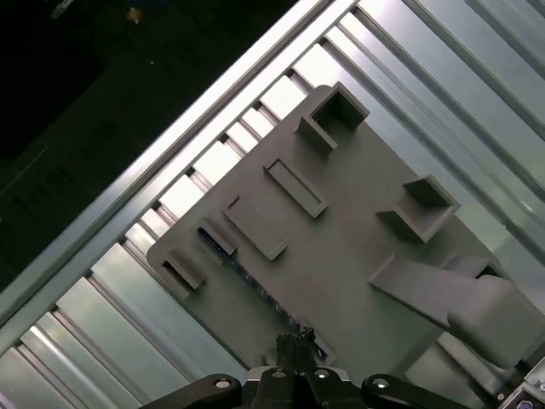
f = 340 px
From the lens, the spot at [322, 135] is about 239 mm away.
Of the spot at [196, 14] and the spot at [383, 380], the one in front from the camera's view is the spot at [383, 380].
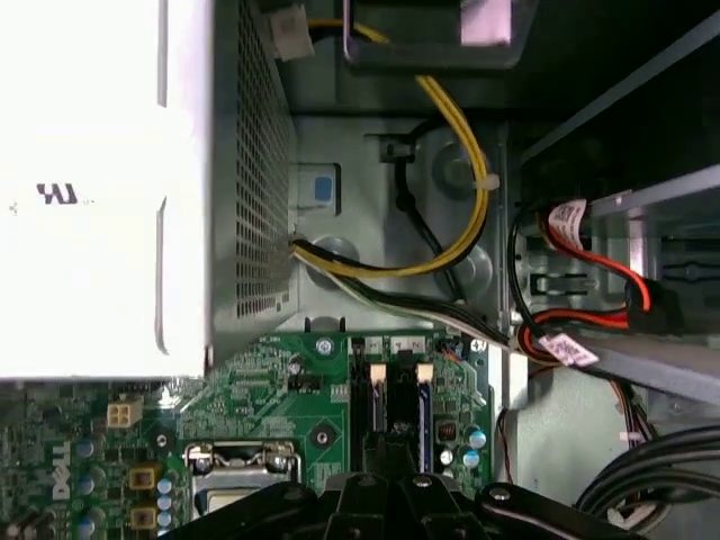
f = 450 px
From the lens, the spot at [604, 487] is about 169 mm away.
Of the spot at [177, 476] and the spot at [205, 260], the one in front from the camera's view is the spot at [205, 260].
